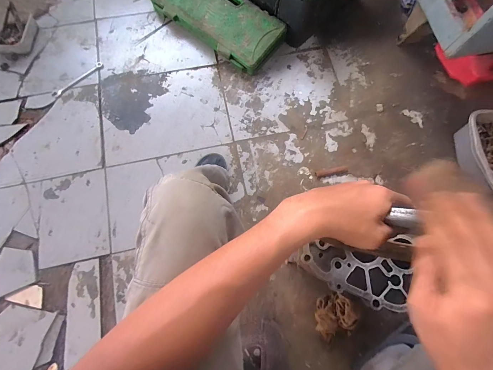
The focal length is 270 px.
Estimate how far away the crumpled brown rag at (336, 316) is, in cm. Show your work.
Edges: (329, 293), (329, 341)
Physical span ≈ 12.3 cm
Span in pixels = 341 − 293 = 48 px
Depth = focal length × physical span / span in pixels = 270 × 12.3 / 48 = 69.2 cm
